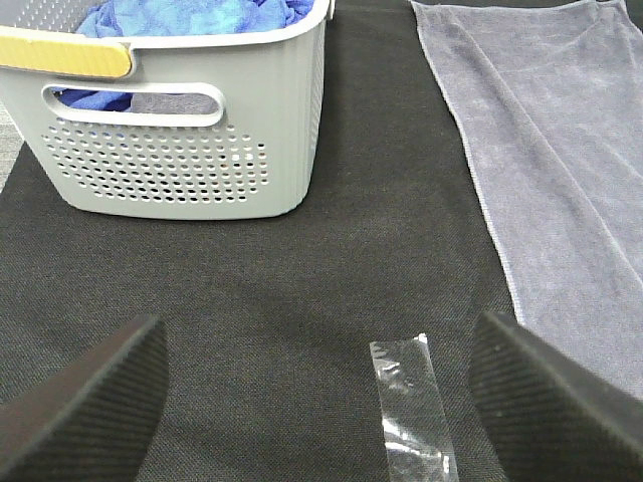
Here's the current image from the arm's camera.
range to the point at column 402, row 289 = 41.6 cm
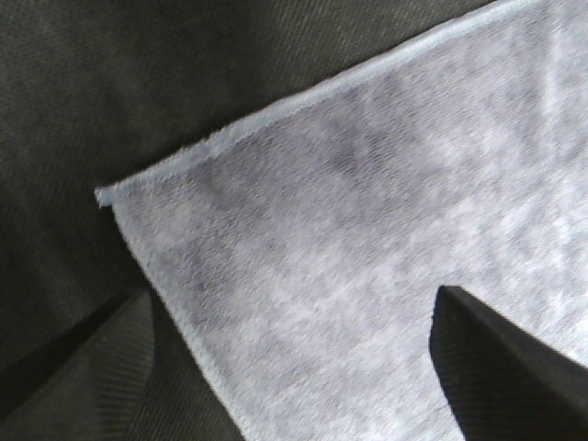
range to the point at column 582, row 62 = 19.5 cm
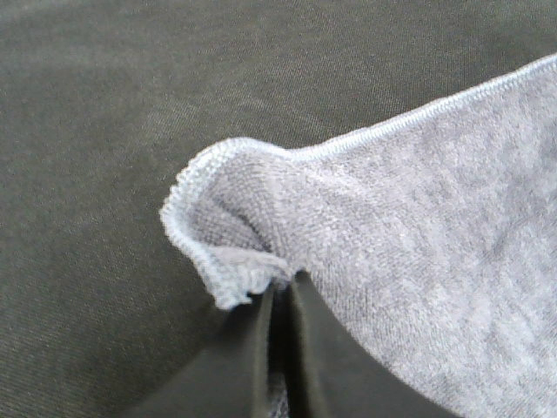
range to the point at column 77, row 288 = 26.2 cm
